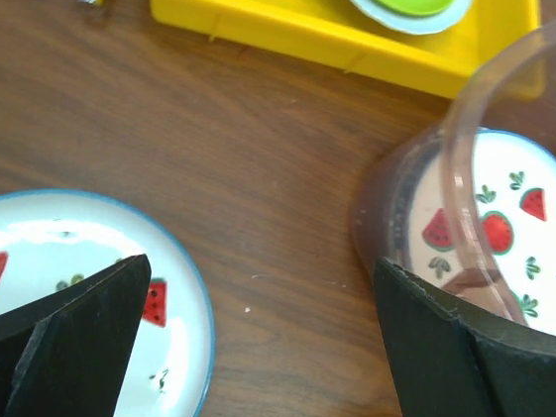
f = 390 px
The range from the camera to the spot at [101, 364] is 11 centimeters.
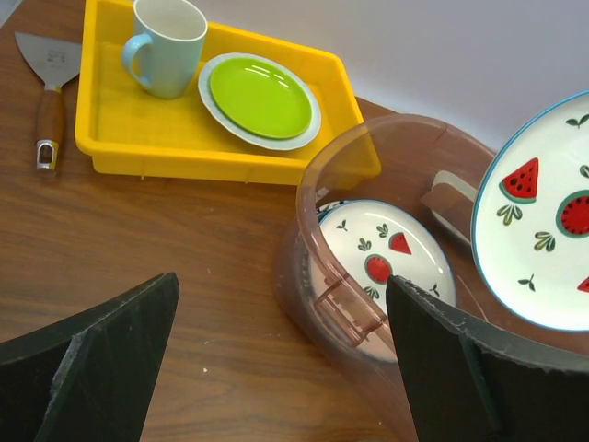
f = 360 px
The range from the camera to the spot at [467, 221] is 52 centimeters.
